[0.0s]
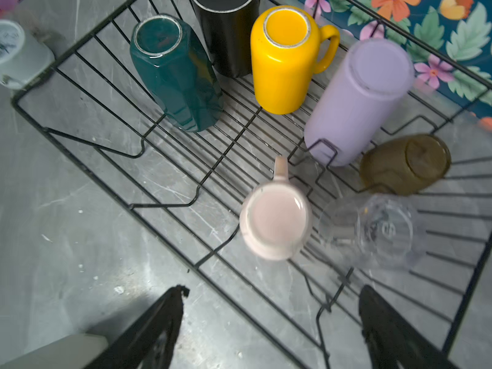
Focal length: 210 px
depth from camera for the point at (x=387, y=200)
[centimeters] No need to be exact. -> 18 centimetres
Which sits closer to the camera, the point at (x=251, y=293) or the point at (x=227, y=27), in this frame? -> the point at (x=227, y=27)
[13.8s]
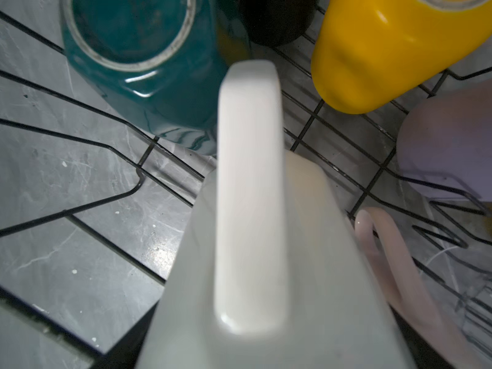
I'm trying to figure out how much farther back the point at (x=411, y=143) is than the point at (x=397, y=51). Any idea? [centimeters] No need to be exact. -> 6 centimetres
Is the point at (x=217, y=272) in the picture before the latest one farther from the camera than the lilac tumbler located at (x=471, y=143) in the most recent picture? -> yes
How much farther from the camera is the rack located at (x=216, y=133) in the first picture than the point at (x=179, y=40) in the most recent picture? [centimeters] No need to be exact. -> 25 centimetres
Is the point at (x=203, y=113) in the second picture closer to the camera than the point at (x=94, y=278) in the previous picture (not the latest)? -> yes
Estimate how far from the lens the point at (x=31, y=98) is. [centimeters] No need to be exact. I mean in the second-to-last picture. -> 37 centimetres
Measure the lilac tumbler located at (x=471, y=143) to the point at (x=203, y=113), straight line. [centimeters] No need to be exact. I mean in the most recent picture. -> 15 centimetres
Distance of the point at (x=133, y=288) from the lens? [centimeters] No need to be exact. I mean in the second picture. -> 23 centimetres
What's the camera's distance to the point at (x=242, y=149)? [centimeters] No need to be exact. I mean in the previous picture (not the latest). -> 30 centimetres
